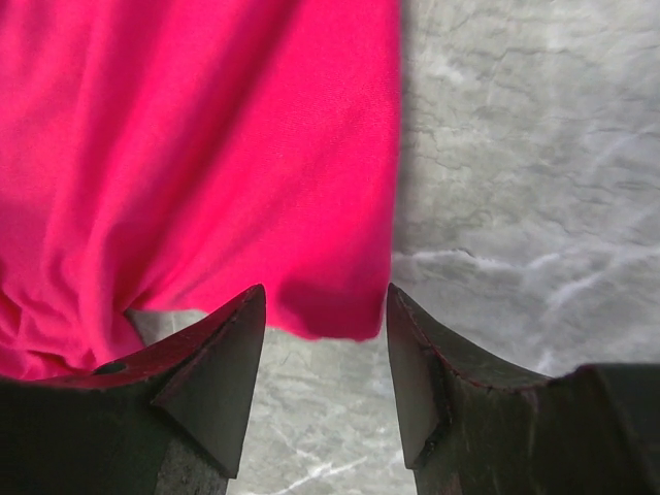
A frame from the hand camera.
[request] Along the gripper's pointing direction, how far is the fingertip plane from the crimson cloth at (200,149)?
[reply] 4.2 centimeters from the fingertips.
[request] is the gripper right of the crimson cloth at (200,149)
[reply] yes
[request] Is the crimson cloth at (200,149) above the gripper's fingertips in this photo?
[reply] Yes.
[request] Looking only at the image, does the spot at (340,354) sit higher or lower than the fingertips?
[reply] In the image, the spot at (340,354) appears lower than the fingertips.
